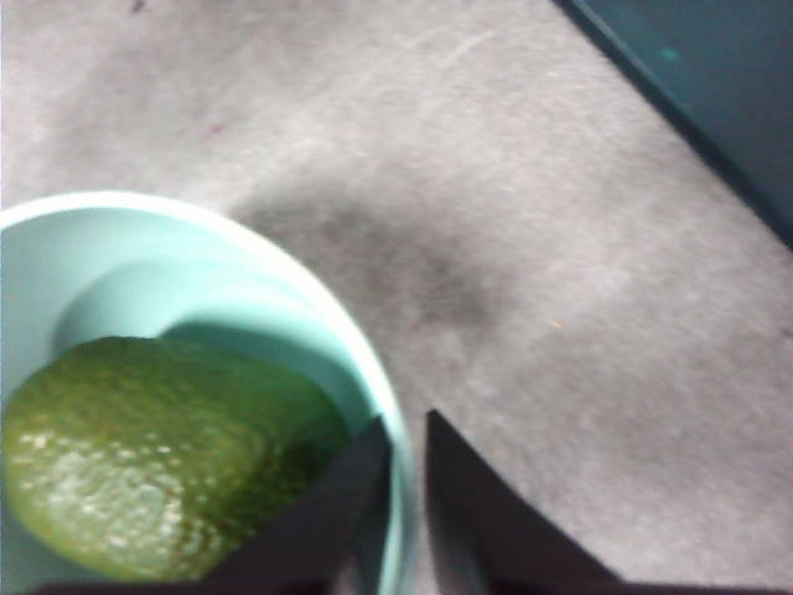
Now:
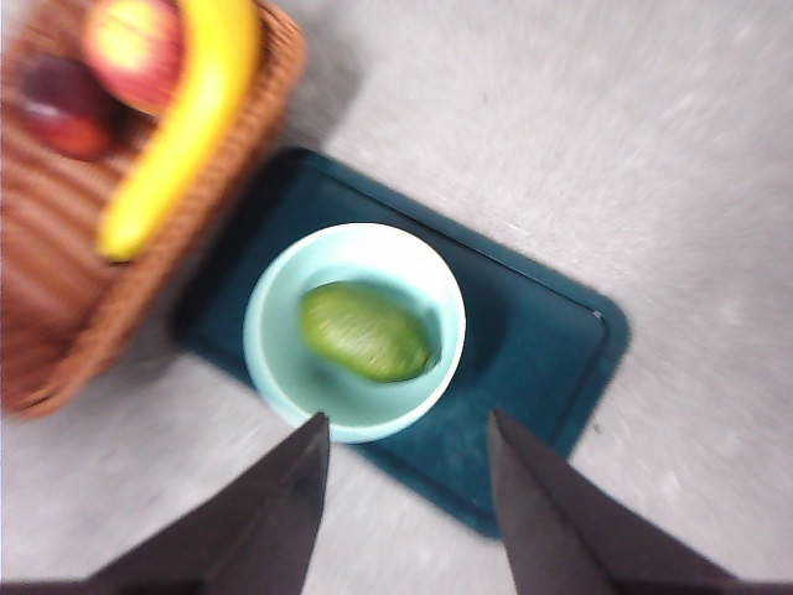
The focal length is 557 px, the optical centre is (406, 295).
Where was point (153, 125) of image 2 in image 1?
out of view
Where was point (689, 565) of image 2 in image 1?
on the gripper
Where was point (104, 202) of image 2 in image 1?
out of view
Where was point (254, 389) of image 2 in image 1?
out of view
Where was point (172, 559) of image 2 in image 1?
on the gripper
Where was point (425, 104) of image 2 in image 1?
out of view
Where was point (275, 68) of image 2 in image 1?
out of view
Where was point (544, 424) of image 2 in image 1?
out of view
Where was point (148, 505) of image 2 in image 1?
[208, 137]
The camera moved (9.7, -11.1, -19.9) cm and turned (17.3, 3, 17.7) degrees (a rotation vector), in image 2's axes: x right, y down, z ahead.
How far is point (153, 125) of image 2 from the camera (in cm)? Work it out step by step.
Match in image 1: out of view, so can't triangulate
Depth by eye ≈ 41.9 cm
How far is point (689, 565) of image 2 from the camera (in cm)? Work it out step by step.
Match in image 1: it moves with the camera, so can't triangulate
Depth by eye ≈ 6.8 cm
